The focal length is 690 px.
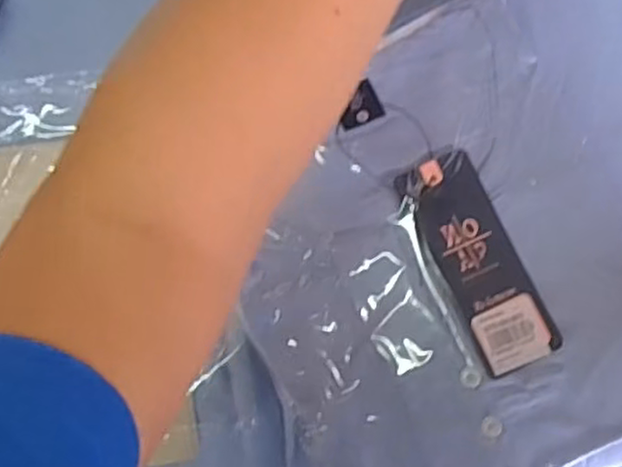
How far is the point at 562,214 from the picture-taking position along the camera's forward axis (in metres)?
0.368

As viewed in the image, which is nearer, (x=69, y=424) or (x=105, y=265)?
(x=69, y=424)

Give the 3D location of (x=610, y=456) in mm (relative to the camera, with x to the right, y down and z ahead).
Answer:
(184, 137, 405)

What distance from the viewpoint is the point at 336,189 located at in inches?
14.88

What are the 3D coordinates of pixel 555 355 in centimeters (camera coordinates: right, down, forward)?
(12.9, 6.4, 35.1)

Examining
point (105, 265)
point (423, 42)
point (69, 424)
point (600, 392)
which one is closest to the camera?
point (69, 424)

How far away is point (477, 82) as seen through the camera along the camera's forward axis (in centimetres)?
38.4

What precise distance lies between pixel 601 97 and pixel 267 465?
0.998 feet

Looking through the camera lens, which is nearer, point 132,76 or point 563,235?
point 132,76

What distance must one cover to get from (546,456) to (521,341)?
6.0cm

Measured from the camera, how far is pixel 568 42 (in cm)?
41.8

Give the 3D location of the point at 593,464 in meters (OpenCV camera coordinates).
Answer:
(0.175, 0.143, 0.408)

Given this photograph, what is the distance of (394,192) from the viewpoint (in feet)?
1.217

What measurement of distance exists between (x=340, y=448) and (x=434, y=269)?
109 millimetres

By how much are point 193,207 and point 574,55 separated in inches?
11.42

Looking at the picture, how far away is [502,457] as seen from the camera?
346mm

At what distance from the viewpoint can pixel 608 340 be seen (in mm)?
351

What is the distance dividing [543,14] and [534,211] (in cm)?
13.6

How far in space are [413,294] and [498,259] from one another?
50 millimetres

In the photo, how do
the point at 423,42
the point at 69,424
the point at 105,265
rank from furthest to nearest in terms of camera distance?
the point at 423,42
the point at 105,265
the point at 69,424

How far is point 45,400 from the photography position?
0.620 ft

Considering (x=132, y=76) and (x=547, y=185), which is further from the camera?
(x=547, y=185)

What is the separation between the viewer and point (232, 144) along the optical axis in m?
0.244
